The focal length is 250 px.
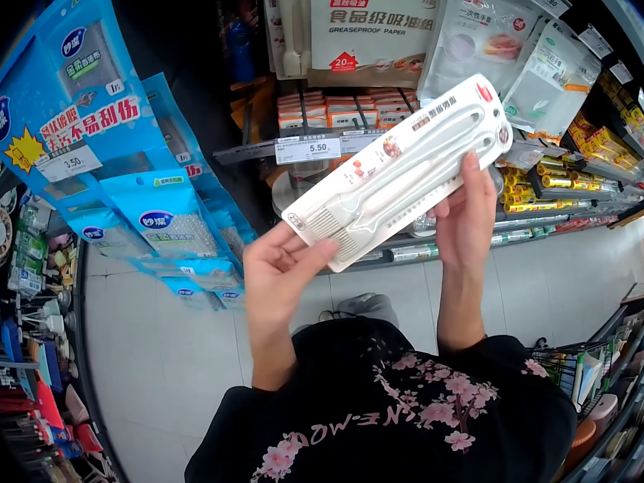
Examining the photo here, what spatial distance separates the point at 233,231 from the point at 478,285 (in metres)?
0.34

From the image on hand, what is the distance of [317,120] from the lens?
0.43 m

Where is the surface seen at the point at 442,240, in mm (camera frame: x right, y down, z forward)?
(134, -1, 256)

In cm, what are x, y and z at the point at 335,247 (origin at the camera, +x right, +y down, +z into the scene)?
(1.2, 0.5, 21.3)

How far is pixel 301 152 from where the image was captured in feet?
1.21

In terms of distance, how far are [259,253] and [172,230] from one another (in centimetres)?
10.7

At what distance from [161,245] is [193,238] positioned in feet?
0.19

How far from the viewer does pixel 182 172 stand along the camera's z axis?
18.0 centimetres

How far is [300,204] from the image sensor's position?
220 millimetres

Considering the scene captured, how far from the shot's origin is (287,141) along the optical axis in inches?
14.18

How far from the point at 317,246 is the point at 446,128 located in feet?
0.52

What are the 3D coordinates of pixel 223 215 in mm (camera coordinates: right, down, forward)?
(-135, -36, 323)

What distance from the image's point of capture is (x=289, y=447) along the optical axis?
0.17m

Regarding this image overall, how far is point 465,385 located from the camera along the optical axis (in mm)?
191

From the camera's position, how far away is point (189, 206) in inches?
8.30

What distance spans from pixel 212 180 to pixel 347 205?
149mm

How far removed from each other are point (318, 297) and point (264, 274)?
120.3cm

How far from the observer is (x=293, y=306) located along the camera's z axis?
0.22m
